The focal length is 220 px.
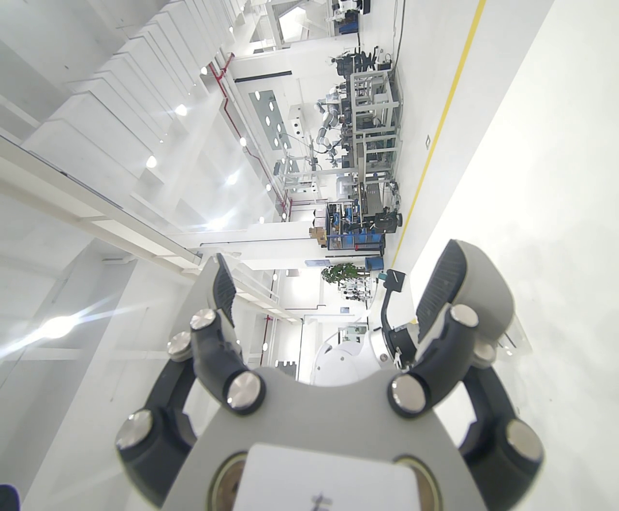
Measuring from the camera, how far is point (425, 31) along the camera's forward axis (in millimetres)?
2356

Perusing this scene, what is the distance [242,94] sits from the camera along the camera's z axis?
6.33 metres

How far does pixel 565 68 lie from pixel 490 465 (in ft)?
1.15

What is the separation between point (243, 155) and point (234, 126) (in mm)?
774

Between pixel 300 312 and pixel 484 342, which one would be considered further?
pixel 300 312

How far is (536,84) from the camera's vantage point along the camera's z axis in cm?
25.6

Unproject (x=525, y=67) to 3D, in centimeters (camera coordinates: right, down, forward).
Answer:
(24.9, -21.6, 27.1)

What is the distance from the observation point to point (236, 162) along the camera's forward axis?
620.6cm

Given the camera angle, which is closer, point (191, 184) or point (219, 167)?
point (191, 184)

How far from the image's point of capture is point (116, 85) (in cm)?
296.1

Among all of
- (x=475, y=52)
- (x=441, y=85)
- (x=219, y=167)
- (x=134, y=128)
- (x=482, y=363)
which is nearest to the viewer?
(x=482, y=363)

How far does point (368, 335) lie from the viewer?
36.4 centimetres

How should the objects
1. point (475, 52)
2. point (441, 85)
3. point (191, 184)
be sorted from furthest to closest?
point (191, 184)
point (441, 85)
point (475, 52)

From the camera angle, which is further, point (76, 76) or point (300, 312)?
point (300, 312)

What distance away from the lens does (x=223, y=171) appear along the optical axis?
18.663ft

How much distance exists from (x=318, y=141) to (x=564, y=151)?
12.767ft

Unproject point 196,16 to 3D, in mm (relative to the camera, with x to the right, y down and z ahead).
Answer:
(-2485, -4190, 4041)

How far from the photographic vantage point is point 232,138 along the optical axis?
6049 millimetres

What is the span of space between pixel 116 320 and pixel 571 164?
222.82 inches

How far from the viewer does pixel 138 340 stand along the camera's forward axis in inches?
162.53

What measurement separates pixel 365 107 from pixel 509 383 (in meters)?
4.04

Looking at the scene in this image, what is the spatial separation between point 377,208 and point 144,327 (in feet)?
17.10

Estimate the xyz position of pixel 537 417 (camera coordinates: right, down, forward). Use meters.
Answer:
(0.258, 0.220, 0.265)
